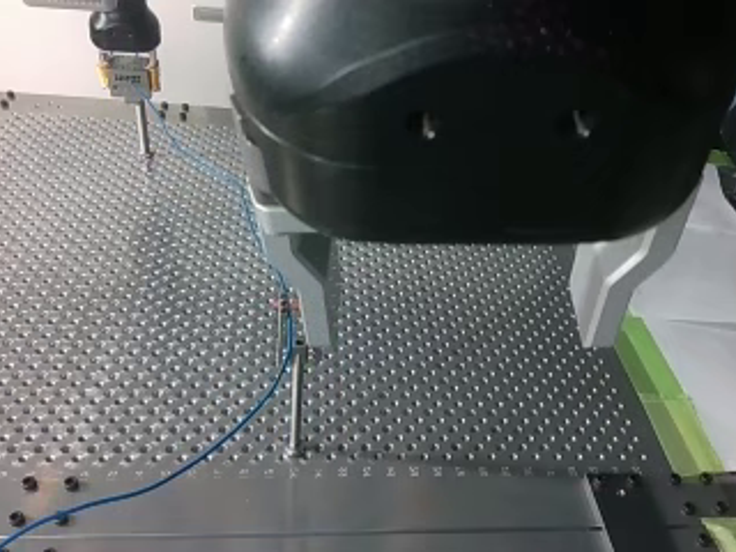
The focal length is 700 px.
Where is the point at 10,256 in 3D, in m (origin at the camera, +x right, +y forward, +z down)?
(-0.372, 0.754, -0.020)

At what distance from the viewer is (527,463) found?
1.961 ft

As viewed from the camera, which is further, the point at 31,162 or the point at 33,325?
the point at 31,162

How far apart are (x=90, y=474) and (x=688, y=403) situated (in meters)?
0.545

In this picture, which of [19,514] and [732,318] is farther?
[732,318]

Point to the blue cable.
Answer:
(228, 435)

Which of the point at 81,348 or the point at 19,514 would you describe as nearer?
the point at 19,514

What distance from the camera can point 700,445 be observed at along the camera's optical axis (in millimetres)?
629

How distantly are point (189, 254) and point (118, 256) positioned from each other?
0.073 meters

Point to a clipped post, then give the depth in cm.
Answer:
(297, 392), 54.3 cm

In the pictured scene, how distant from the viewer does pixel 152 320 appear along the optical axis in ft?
2.289

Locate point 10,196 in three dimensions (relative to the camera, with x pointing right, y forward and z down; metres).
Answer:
(-0.413, 0.840, -0.091)

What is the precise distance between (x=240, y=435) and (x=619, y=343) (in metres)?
0.405

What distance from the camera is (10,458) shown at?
0.559 meters

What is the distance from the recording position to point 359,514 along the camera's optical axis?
21.45 inches

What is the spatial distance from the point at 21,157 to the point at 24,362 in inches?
14.72

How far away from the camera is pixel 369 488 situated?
0.563 meters

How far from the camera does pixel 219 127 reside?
102.6 cm

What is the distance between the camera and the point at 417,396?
2.122 feet
